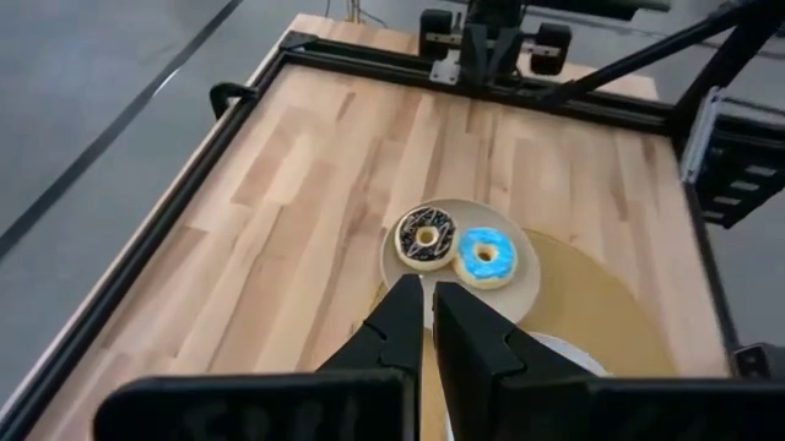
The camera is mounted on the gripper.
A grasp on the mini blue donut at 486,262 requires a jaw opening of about 0.07 m.
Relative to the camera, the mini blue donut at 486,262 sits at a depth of 0.49 m.
